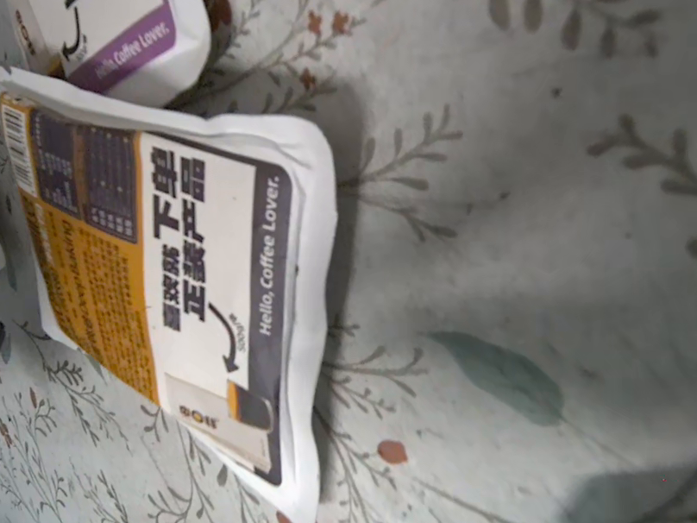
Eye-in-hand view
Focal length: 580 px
Between pixel (487, 381) and pixel (207, 403), what's the distance, in centimeters? Use a full sentence.
The distance separating pixel (487, 381) and pixel (207, 403) is roughly 7.4 centimetres.
What distance separates pixel (487, 381) from the camera, in centimeters? Use a full sentence.
Relative to the camera, pixel (487, 381) sits at a depth of 10.5 centimetres.
Pixel (207, 403) farther than pixel (391, 122) by, in centimeters? Use a full sentence.
With pixel (391, 122) set to zero depth, pixel (207, 403) sits at 4.0 centimetres.
I'm trying to tell which is farther from the camera, pixel (445, 375) or pixel (248, 428). Use a full sentence.
In this photo, of pixel (445, 375) and pixel (248, 428), the more distant one is pixel (248, 428).
